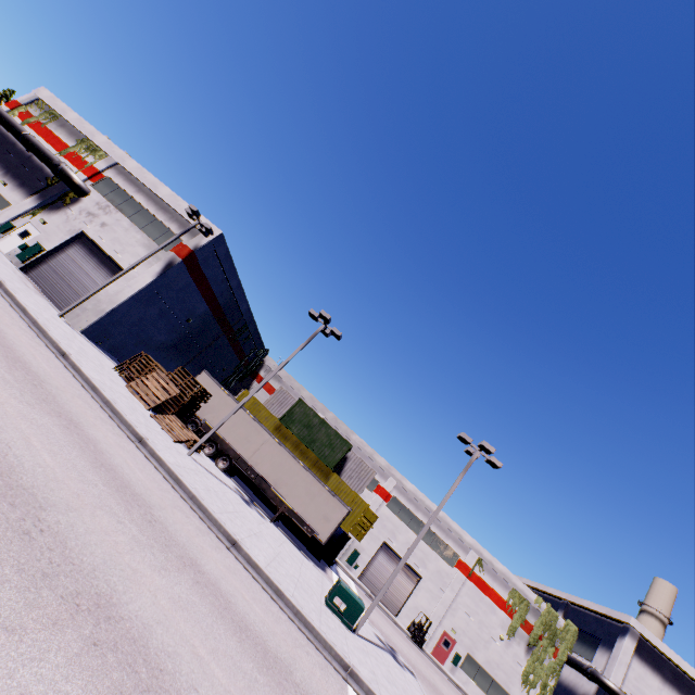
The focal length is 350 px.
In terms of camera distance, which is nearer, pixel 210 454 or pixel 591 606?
pixel 210 454

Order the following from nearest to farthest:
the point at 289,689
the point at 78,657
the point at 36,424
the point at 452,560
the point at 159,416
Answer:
the point at 78,657, the point at 289,689, the point at 36,424, the point at 159,416, the point at 452,560

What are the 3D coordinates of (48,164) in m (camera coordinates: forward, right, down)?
(25.11, -21.62, -13.22)

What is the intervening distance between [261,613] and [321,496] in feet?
51.0

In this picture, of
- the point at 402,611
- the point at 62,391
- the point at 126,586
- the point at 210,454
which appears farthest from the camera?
the point at 402,611

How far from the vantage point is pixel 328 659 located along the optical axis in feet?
33.1

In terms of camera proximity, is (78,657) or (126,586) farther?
(126,586)

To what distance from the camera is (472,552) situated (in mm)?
36781

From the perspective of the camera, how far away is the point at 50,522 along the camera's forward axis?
5.32m

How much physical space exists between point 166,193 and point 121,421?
64.9ft

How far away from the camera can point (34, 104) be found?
29.3 m

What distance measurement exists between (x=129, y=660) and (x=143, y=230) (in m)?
26.4

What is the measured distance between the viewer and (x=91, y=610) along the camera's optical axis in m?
4.56

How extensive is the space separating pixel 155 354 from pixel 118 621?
86.5 ft

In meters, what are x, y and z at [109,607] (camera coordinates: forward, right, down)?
(4.86, -3.33, 3.64)

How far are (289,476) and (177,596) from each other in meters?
18.7

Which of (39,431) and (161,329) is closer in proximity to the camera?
(39,431)

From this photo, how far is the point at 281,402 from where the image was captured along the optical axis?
1332 inches

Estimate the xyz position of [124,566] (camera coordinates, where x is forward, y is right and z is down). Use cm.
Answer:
(593, -381, 373)

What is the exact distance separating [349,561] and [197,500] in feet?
97.1

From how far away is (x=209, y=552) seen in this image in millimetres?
9578

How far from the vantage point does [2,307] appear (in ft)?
42.4

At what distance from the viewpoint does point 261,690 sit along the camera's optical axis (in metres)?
6.20
